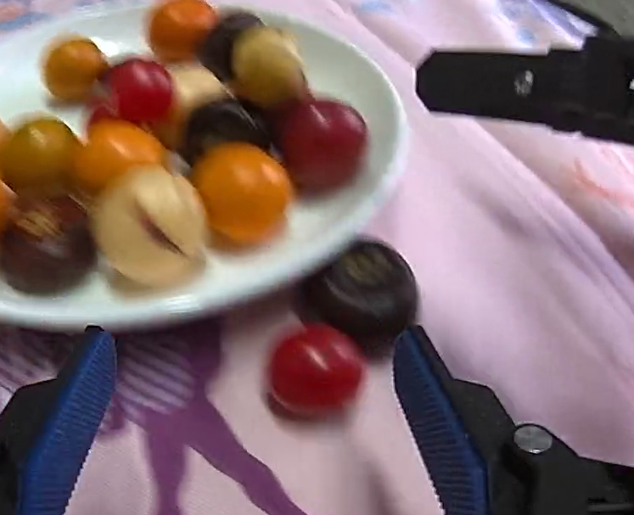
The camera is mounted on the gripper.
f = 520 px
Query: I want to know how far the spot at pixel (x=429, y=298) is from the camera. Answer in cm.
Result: Roughly 20.6 centimeters from the viewpoint.
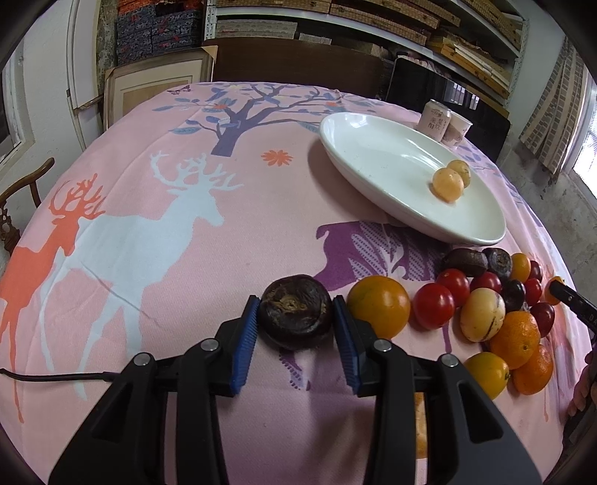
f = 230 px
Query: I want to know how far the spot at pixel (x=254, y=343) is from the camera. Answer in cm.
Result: Roughly 10.8 centimeters from the viewpoint.
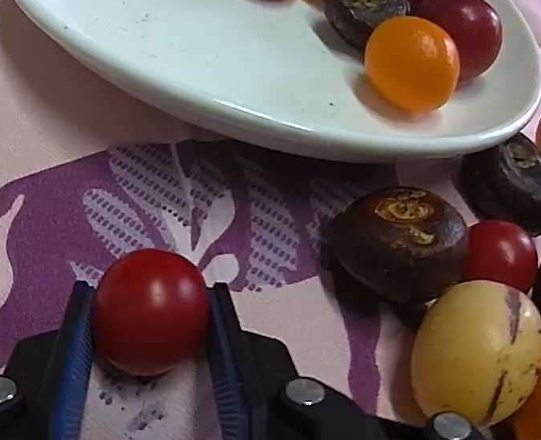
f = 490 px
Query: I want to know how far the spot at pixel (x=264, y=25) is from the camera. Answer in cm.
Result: Roughly 20.1 centimeters from the viewpoint.
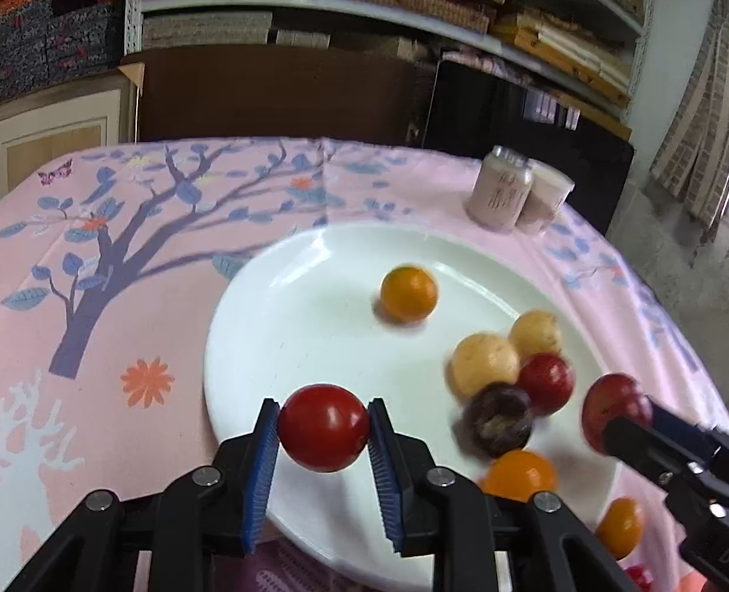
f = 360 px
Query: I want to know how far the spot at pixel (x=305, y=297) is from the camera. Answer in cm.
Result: Roughly 22.9 centimeters from the viewpoint.
